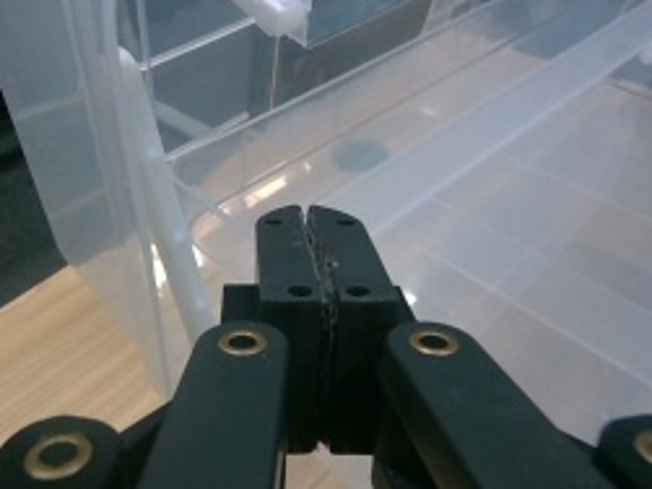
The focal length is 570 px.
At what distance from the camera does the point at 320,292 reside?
0.092 meters

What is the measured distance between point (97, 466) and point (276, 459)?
19 millimetres

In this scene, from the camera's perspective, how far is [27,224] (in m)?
1.400

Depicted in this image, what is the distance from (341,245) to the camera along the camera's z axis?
0.357ft

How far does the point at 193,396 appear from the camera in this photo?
0.215 feet

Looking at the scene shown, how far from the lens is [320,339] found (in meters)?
0.091

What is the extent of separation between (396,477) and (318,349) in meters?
0.022

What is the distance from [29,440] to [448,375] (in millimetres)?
50

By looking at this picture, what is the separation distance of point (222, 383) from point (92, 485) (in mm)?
20

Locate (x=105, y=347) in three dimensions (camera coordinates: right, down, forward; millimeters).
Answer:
(-141, 65, 345)

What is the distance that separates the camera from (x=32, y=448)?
57 mm

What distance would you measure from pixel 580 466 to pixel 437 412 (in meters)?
0.015

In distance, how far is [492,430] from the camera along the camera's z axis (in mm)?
63

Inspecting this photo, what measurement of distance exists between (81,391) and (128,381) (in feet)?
0.092

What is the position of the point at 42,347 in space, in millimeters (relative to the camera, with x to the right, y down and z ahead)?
(-183, 66, 343)

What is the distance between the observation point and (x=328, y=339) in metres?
0.091

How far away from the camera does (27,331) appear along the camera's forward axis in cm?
35.2

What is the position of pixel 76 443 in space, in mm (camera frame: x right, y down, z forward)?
(-28, 22, 59)
